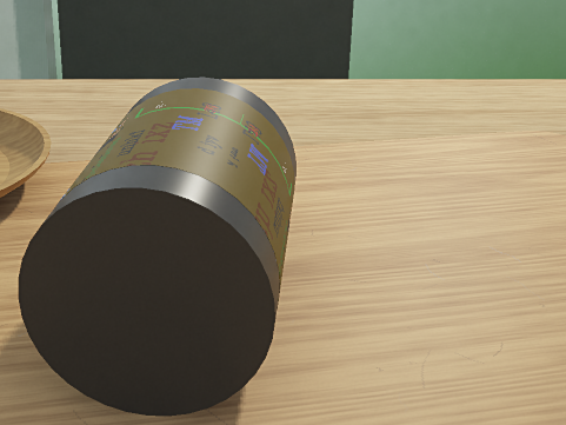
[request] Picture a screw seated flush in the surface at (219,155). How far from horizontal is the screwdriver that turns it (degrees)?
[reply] About 65 degrees.
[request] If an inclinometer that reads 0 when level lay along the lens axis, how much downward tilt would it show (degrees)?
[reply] About 25 degrees.
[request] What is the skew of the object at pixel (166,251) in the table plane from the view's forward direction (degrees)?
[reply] About 3 degrees.
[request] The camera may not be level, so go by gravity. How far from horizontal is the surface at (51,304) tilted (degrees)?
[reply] About 90 degrees.
